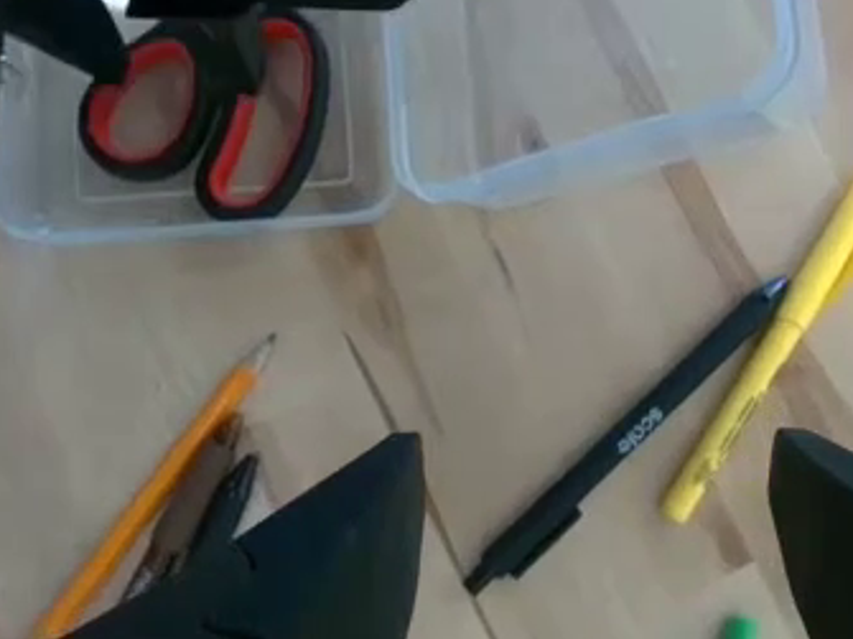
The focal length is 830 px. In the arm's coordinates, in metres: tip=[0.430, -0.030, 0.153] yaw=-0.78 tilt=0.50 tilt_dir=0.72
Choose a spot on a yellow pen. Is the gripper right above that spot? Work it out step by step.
Yellow pen: at (785, 337)
Spot straight below the gripper: (549, 465)
Offset right in the image ≈ 0.078 m
Offset up in the image ≈ 0.042 m
Image right, in the arm's axes = (cos(yaw), sin(yaw)) = (cos(-0.78), sin(-0.78)) = (0.711, -0.703)
Image up, in the arm's axes = (-sin(yaw), cos(yaw)) = (0.703, 0.711)
Move = offset right · image right + offset up · image up = 0.078 · (0.711, -0.703) + 0.042 · (0.703, 0.711) = (0.085, -0.025) m
Goal = tip + move = (0.430, -0.030) + (0.085, -0.025) = (0.515, -0.055) m
Length of the move = √(0.085² + (-0.025)²) = 0.089 m
Lined up (within 0.02 m)? 0.089 ≥ 0.02, so no
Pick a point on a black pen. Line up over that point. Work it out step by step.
Black pen: at (625, 446)
Spot straight below the gripper: (549, 465)
Offset right in the image ≈ 0.023 m
Offset up in the image ≈ 0.006 m
Image right, in the arm's axes = (cos(yaw), sin(yaw)) = (cos(-0.78), sin(-0.78)) = (0.711, -0.703)
Image up, in the arm's axes = (-sin(yaw), cos(yaw)) = (0.703, 0.711)
Move = offset right · image right + offset up · image up = 0.023 · (0.711, -0.703) + 0.006 · (0.703, 0.711) = (0.021, -0.012) m
Goal = tip + move = (0.430, -0.030) + (0.021, -0.012) = (0.451, -0.042) m
Length of the move = √(0.021² + (-0.012)²) = 0.024 m
Lined up to begin with (within 0.02 m)? 0.024 ≥ 0.02, so no
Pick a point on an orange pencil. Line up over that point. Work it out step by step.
Orange pencil: at (164, 492)
Spot straight below the gripper: (549, 465)
Offset right in the image ≈ -0.120 m
Offset up in the image ≈ -0.008 m
Image right, in the arm's axes = (cos(yaw), sin(yaw)) = (cos(-0.78), sin(-0.78)) = (0.711, -0.703)
Image up, in the arm's axes = (-sin(yaw), cos(yaw)) = (0.703, 0.711)
Move = offset right · image right + offset up · image up = -0.120 · (0.711, -0.703) + (-0.008) · (0.703, 0.711) = (-0.091, 0.079) m
Goal = tip + move = (0.430, -0.030) + (-0.091, 0.079) = (0.339, 0.049) m
Length of the move = √((-0.091)² + 0.079²) = 0.121 m
Lined up to begin with (within 0.02 m)? 0.121 ≥ 0.02, so no
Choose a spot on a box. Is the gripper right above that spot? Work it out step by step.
Box: at (339, 182)
Spot straight below the gripper: (549, 465)
Offset right in the image ≈ -0.070 m
Offset up in the image ≈ 0.093 m
Image right, in the arm's axes = (cos(yaw), sin(yaw)) = (cos(-0.78), sin(-0.78)) = (0.711, -0.703)
Image up, in the arm's axes = (-sin(yaw), cos(yaw)) = (0.703, 0.711)
Move = offset right · image right + offset up · image up = -0.070 · (0.711, -0.703) + 0.093 · (0.703, 0.711) = (0.016, 0.115) m
Goal = tip + move = (0.430, -0.030) + (0.016, 0.115) = (0.446, 0.085) m
Length of the move = √(0.016² + 0.115²) = 0.116 m
Lined up (within 0.02 m)? 0.116 ≥ 0.02, so no
